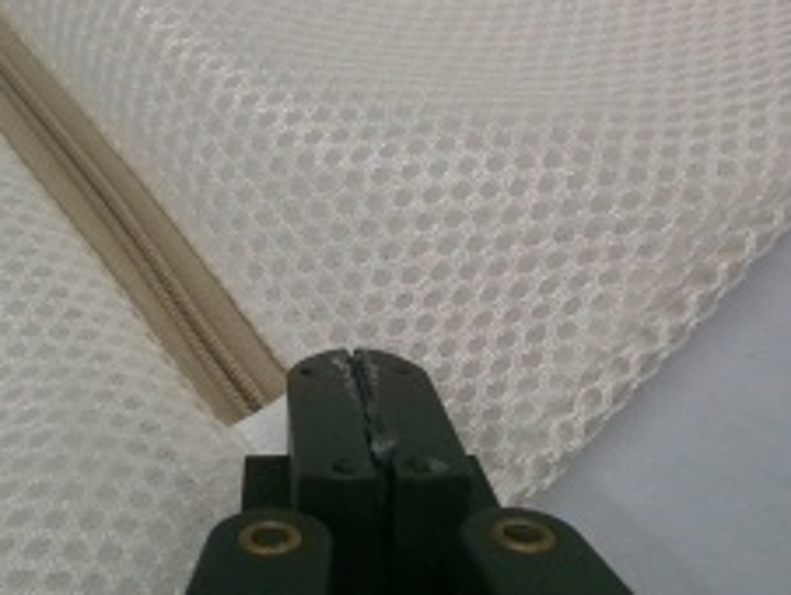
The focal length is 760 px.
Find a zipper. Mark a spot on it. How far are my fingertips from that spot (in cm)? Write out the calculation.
Where the fingertips would meet: at (366, 453), depth ≈ 11.2 cm
Zipper: at (75, 169), depth ≈ 14.1 cm
Forward = object depth − fingertip depth = 14.1 − 11.2 = 2.9 cm
Right of the fingertips ≈ -5.2 cm
Down from the fingertips ≈ -5.1 cm
Straight-line distance = √(forward² + right² + down²) = √(2.9² + (-5.2)² + (-5.1)²) = 7.8 cm
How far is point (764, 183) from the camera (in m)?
0.105
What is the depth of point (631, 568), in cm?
10.5
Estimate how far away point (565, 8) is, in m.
0.156
